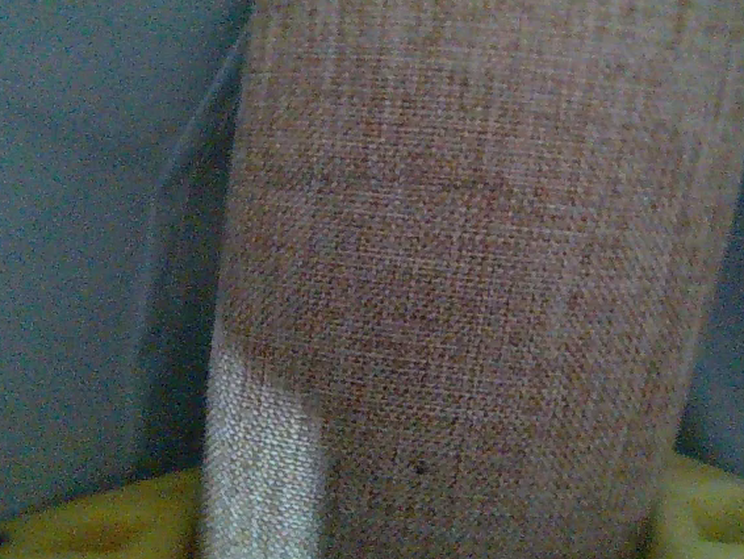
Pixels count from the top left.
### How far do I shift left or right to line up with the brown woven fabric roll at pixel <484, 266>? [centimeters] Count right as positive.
0.9

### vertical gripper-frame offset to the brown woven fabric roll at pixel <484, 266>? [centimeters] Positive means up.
4.8

